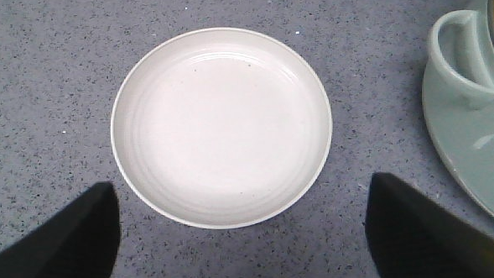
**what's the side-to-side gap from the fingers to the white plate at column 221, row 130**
1.6 cm left

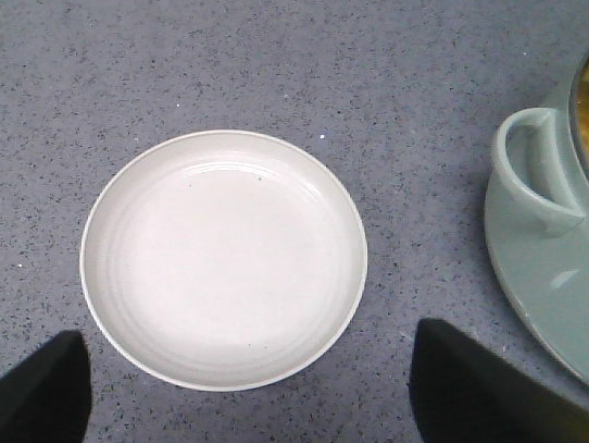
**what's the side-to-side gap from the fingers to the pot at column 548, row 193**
16.4 cm right

